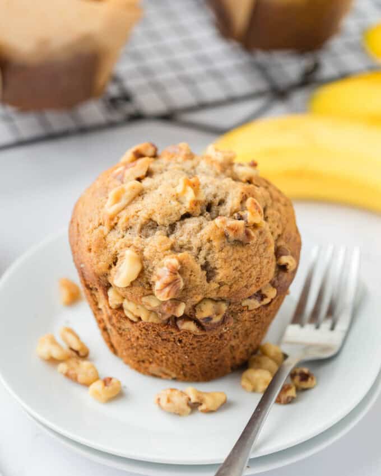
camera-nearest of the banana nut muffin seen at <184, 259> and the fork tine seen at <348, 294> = banana nut muffin
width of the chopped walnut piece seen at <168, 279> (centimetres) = 1
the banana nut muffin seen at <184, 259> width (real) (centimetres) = 9
